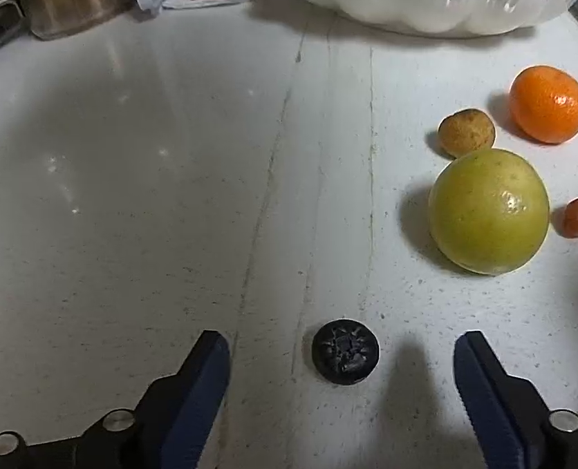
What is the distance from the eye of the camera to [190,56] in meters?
0.29

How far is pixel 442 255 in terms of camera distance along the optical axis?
0.549 feet

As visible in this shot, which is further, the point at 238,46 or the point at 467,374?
the point at 238,46

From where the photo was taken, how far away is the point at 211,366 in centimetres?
10.2

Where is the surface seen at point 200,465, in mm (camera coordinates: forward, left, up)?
(128, 32, -78)

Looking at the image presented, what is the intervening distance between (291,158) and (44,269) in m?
0.14

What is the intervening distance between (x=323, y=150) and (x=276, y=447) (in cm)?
14.2

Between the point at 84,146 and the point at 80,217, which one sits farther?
the point at 84,146

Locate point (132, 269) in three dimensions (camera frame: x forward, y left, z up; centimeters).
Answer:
(18.1, 7.0, -1.6)

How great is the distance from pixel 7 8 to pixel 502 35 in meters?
0.53

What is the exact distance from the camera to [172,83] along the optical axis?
0.888 ft

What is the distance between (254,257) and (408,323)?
68mm

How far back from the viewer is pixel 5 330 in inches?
6.61

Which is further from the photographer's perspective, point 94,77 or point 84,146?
point 94,77

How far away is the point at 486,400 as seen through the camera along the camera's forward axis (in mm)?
82

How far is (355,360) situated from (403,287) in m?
0.04

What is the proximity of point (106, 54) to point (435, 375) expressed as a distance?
1.140 feet

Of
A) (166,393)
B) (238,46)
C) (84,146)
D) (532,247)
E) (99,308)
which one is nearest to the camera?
(166,393)

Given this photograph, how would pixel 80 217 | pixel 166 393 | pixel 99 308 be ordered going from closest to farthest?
pixel 166 393, pixel 99 308, pixel 80 217

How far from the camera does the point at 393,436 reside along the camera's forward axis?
0.13 m

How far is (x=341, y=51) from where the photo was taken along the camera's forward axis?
27.3 cm

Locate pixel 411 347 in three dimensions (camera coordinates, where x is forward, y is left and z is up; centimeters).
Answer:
(14.6, -4.4, -4.1)

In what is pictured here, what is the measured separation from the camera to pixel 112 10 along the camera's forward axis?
36.8 cm
